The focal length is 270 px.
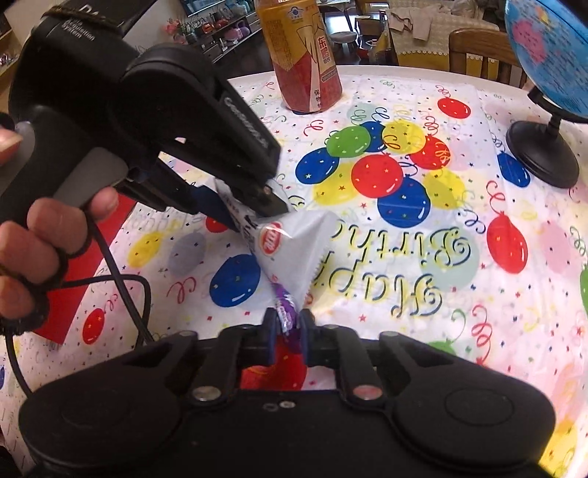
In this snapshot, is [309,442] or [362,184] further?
[362,184]

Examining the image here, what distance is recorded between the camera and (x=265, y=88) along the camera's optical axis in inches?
14.19

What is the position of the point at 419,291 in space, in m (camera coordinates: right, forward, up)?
(0.083, 0.158, -0.026)

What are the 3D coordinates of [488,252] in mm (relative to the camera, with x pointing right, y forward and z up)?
(140, 155, -2)

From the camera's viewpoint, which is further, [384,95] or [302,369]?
[384,95]

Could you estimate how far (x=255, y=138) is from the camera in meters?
0.11

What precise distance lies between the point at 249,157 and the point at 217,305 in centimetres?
11.8

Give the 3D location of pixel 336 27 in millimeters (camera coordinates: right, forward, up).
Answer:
(604, 2573, 2819)

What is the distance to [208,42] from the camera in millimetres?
2372

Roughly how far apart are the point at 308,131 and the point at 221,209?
5.65 inches

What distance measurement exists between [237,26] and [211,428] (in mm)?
4010

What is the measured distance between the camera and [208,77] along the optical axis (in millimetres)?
85

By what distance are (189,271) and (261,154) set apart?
0.446ft

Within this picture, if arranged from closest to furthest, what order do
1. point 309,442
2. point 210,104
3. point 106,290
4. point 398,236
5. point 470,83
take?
1. point 309,442
2. point 210,104
3. point 398,236
4. point 106,290
5. point 470,83

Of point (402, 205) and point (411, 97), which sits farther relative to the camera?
point (411, 97)

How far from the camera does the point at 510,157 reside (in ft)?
0.61

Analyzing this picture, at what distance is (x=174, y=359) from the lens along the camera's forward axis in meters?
0.07

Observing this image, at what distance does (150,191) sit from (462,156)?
25.7 cm

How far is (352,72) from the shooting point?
329 millimetres

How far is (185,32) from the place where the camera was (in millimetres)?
2192

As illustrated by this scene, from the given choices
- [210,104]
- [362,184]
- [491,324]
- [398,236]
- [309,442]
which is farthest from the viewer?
[362,184]

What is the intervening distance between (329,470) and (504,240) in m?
0.20

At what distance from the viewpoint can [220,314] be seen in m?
0.19
